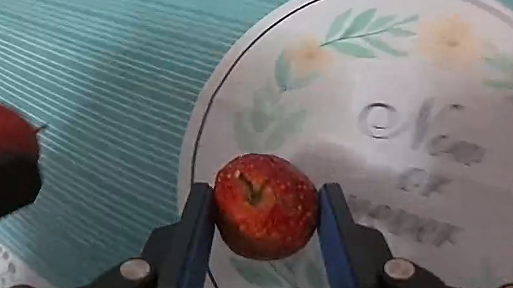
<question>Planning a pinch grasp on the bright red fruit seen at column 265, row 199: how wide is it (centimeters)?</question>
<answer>2.9</answer>
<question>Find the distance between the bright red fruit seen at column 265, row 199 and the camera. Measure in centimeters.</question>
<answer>10.7</answer>
